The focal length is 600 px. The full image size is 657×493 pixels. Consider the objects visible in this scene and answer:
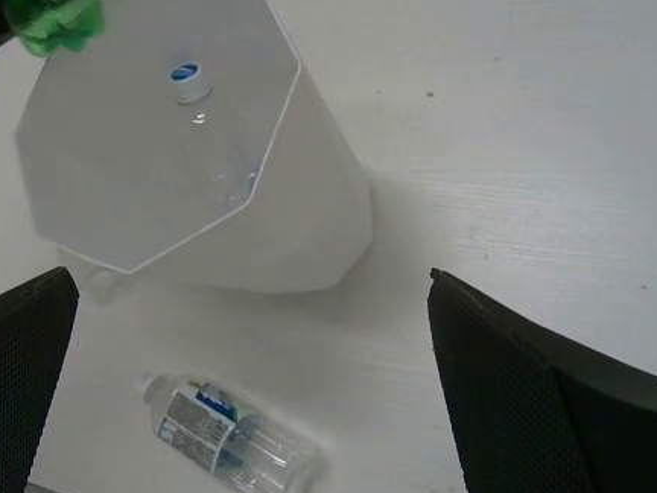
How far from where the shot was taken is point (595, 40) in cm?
58.1

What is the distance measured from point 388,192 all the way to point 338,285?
10.7cm

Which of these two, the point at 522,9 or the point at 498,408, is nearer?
the point at 498,408

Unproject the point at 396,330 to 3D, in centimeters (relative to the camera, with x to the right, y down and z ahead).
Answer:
(6.3, 7.9, 57.7)

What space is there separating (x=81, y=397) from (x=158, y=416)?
16.2cm

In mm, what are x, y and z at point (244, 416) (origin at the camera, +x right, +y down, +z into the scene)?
(-79, 158, 559)

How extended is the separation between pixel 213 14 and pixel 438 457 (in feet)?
1.358

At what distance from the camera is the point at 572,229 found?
54.7 cm

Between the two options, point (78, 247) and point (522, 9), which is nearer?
point (78, 247)

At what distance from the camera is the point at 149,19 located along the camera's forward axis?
16.95 inches

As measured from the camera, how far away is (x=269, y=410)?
1.965 ft

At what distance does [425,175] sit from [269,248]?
0.237m

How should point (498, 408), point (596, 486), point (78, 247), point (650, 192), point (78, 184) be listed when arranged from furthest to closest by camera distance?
1. point (650, 192)
2. point (78, 184)
3. point (78, 247)
4. point (498, 408)
5. point (596, 486)

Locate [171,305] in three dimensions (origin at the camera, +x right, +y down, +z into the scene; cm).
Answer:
(-17.8, 6.6, 66.5)

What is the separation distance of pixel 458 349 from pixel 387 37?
0.585 metres

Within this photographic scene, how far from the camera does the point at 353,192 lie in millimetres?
521

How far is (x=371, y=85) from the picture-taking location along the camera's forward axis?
0.647 meters

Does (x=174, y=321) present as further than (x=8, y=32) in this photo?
Yes

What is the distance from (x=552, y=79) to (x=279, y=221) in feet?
1.119

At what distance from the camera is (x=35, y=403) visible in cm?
12.3

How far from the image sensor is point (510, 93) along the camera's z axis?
596 mm

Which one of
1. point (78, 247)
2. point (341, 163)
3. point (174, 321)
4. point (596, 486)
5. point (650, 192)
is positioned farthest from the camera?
point (174, 321)

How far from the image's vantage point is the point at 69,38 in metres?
0.385
